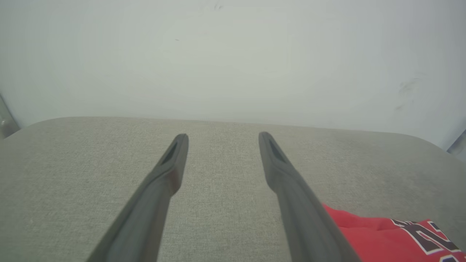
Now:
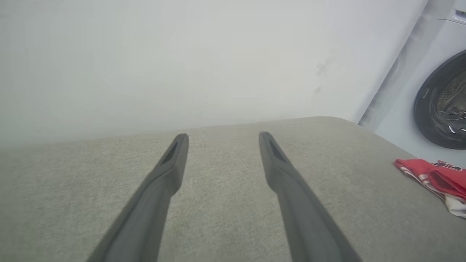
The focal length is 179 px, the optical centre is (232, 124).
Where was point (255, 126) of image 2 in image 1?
[332, 130]
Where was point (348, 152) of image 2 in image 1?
[419, 164]
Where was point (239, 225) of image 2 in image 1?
[321, 184]
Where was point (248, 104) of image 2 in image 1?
[324, 113]
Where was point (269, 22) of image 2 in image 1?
[355, 43]
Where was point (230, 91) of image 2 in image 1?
[310, 99]
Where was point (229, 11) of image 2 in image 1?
[321, 36]
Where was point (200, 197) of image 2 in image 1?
[295, 164]
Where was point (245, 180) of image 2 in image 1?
[325, 162]
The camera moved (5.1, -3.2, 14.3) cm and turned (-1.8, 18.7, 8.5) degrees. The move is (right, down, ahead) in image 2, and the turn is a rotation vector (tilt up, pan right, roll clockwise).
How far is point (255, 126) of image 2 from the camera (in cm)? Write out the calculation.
Match in image 1: (332, 130)
Lens distortion: small
Corrected for the turn = (332, 130) rotated by (1.8, -18.7, -8.5) degrees = (265, 115)
Parallax in y = 115 - 126 = -11 px
Pixels from centre = 115 - 124 = -9 px
Depth = (focal length × move down - pixels from centre × move ahead) / parallax = (179 × (-3.2) - (-9) × 14.3) / (-11) = (-572.8 - (-128.7)) / (-11) = -444.1 / (-11) = 40.4 cm
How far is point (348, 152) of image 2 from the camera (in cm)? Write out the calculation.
Match in image 1: (419, 164)
Lens distortion: too large to triangulate
Depth ≈ 35.2 cm
